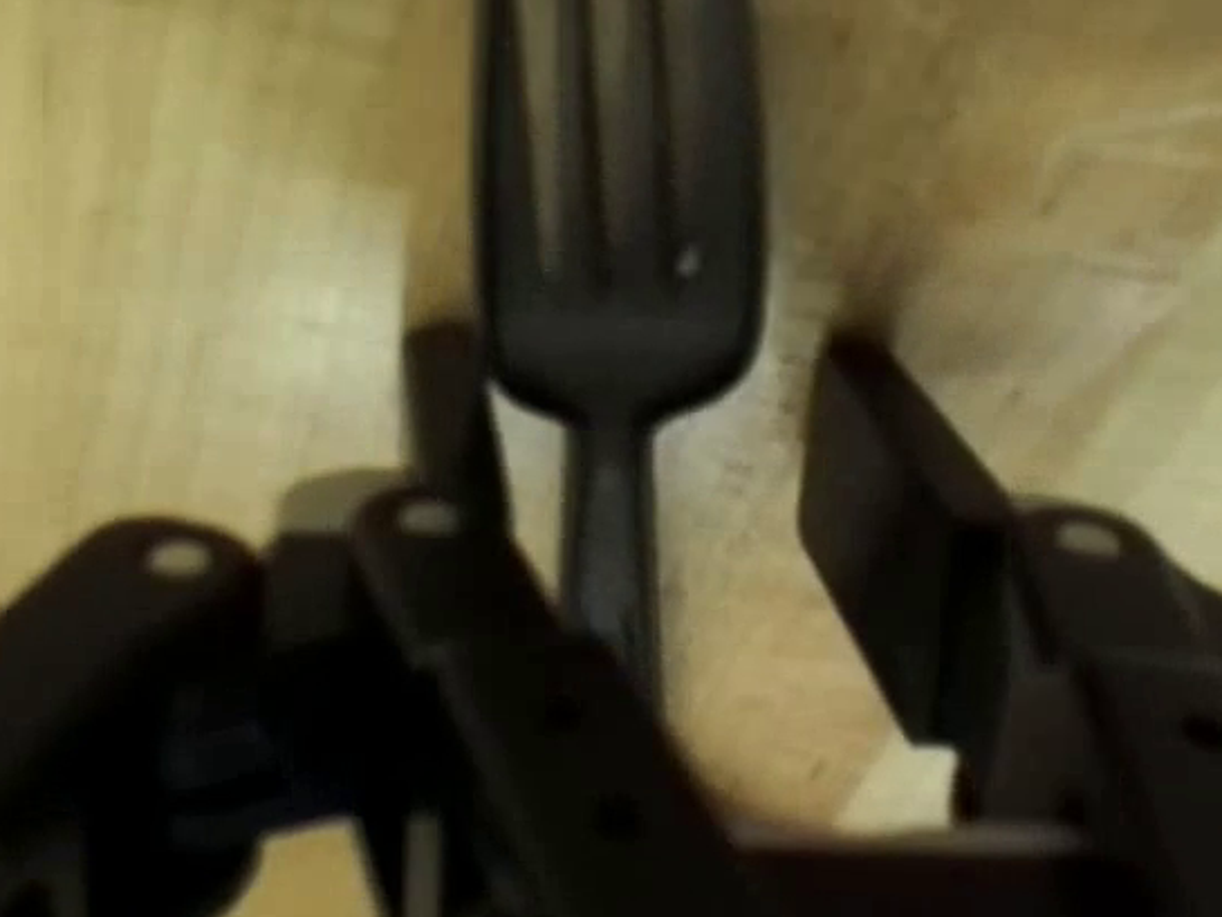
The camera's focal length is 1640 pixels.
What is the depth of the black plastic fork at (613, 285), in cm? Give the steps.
Actual span ≈ 2.5 cm
Endpoints: (478, 285), (763, 285)
Apparent span = 763 − 478 = 285 px
Distance from the camera = focal length × actual span ÷ apparent span = 1640 × 2.5 ÷ 285 = 14.4 cm
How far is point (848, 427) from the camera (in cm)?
15.9
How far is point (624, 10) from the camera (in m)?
0.137
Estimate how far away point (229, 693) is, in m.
0.113
